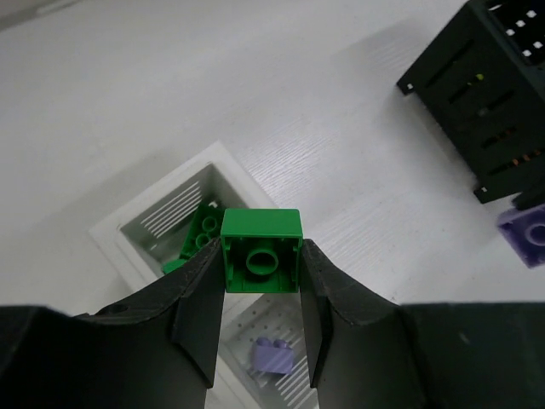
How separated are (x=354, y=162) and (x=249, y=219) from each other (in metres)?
0.28

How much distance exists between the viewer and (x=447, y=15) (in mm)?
472

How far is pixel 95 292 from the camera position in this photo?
31.8 cm

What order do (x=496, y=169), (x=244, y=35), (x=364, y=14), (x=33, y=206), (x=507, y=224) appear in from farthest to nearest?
(x=364, y=14) > (x=244, y=35) > (x=496, y=169) > (x=33, y=206) > (x=507, y=224)

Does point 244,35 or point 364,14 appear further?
point 364,14

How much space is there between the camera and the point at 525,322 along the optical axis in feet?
0.11

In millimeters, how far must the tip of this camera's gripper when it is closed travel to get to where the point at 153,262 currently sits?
136

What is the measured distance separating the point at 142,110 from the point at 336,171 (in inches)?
9.02

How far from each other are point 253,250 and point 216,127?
0.27 metres

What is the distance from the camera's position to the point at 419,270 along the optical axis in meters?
0.38

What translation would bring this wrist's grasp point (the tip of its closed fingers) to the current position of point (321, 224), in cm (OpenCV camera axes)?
(5.7, 0.1, 22.0)

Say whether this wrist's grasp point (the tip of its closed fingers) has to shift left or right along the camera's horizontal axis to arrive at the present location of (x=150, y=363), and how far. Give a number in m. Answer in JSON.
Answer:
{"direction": "left", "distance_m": 0.017}

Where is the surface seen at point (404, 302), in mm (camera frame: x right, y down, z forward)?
(142, 103, 364)

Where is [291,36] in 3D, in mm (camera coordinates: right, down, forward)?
(21, -220, 421)

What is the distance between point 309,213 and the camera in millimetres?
370

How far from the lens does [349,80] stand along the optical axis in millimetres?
419

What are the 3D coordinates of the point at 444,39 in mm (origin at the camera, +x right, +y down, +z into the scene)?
(176, -175, 341)

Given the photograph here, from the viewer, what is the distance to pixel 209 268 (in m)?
0.11

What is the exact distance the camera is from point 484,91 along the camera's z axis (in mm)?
334

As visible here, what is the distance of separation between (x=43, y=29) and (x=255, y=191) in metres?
0.34

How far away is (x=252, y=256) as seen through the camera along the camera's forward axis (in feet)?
0.47

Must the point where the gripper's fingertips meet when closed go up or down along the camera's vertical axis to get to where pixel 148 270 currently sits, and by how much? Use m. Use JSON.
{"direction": "down", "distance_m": 0.022}

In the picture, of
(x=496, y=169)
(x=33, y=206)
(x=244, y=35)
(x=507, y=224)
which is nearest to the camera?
(x=507, y=224)

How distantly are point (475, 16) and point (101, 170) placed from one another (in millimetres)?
394

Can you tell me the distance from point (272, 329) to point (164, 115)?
0.26 meters

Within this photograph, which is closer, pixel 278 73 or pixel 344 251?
pixel 344 251

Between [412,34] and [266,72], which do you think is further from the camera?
[412,34]
